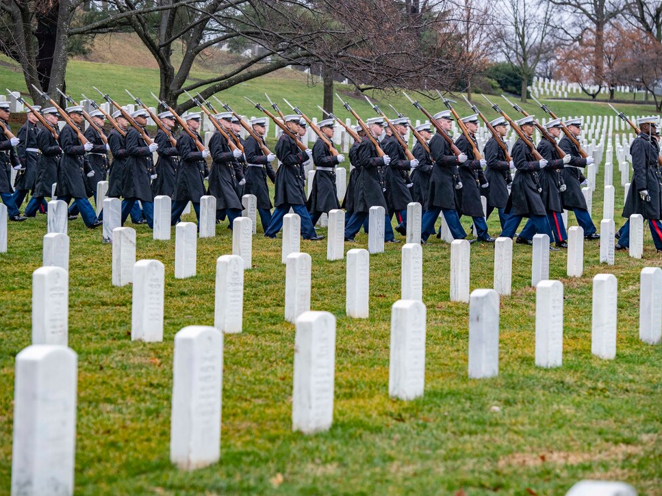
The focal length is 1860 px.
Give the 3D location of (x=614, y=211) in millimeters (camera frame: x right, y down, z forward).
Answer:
(5305, -692, 34844)

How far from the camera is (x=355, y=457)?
8.77 meters

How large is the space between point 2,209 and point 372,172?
7.34 meters

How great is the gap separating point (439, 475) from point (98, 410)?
2.62 meters

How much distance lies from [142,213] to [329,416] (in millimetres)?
19714

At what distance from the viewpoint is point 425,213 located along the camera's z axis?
1042 inches

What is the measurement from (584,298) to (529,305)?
3.71ft

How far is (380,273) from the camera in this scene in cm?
2076

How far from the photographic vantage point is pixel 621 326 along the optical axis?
53.2ft

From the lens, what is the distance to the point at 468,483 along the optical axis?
8.18 meters

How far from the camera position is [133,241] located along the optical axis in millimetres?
17510

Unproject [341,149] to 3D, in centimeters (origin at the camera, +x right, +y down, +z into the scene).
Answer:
(28, -268, 5065)

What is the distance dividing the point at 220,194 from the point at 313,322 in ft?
58.4

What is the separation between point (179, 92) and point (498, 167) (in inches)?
504

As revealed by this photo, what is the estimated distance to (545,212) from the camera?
82.3 feet

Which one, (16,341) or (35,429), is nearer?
(35,429)

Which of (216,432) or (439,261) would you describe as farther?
(439,261)

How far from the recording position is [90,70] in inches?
2913

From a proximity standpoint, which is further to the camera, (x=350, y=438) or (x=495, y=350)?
(x=495, y=350)

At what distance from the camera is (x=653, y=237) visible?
25079 millimetres

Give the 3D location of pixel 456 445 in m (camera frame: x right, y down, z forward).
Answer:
(0.62, 0.98, 9.25)

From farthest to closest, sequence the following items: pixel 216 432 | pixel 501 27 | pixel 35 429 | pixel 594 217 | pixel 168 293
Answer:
pixel 501 27, pixel 594 217, pixel 168 293, pixel 216 432, pixel 35 429

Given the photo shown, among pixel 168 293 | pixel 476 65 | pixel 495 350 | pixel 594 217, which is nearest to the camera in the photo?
pixel 495 350
